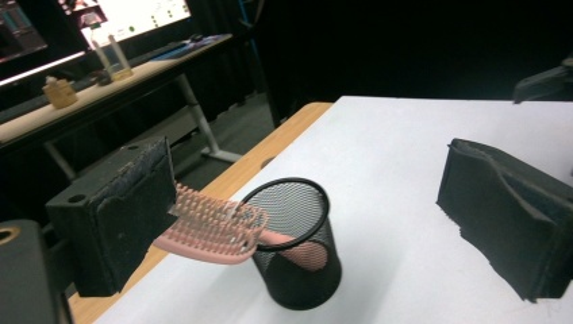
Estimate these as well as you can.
The vector from point (420, 239) to the cup near (297, 254) has a length of 0.156 m.
The distance from the camera to the hairbrush near (212, 226) is 0.195 m.
Between point (420, 239) and the cup near (297, 254), the one that comes first in depth is the cup near (297, 254).
distance from the hairbrush near (212, 226) to point (175, 164) is roughly 2.022 m
Point (439, 216) is at a depth of 0.335 m.
